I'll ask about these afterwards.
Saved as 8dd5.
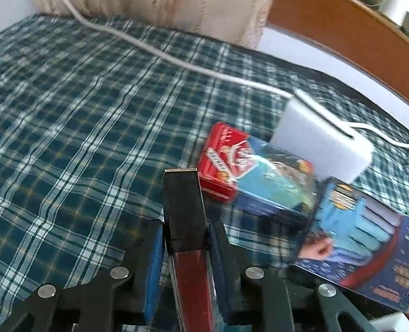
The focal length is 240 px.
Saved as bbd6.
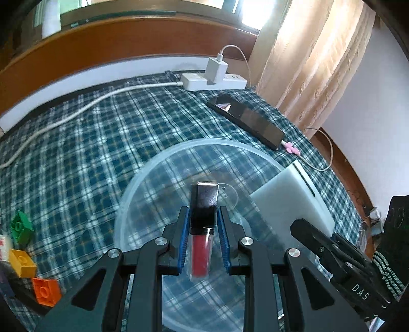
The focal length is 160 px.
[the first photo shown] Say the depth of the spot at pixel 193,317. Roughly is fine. About 0.10 m.
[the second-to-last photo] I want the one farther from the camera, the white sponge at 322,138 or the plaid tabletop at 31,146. The white sponge.
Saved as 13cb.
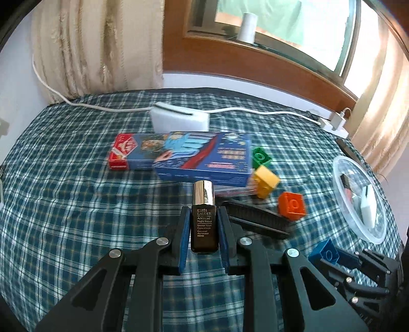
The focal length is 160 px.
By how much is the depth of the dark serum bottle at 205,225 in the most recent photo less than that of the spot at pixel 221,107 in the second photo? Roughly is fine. 0.18 m.
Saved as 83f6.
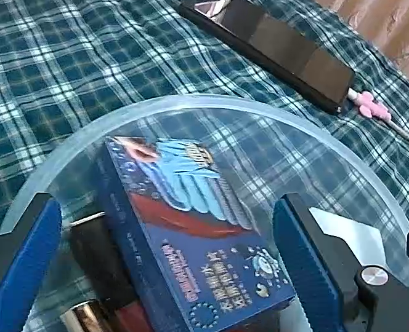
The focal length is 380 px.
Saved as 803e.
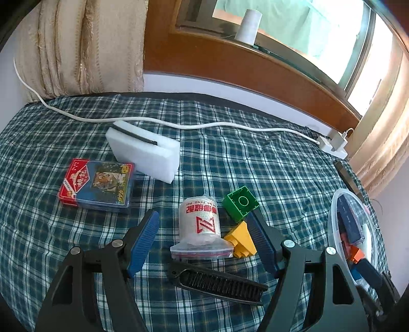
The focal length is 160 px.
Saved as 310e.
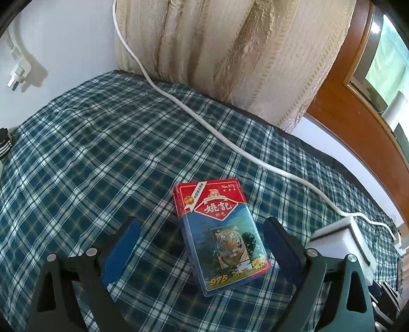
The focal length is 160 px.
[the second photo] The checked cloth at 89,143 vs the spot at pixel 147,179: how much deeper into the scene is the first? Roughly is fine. About 0.04 m.
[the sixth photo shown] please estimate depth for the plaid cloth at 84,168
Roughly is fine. About 0.13 m.
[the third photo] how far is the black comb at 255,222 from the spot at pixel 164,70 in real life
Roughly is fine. About 0.43 m.
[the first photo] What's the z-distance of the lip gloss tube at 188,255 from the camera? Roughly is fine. About 0.11 m.
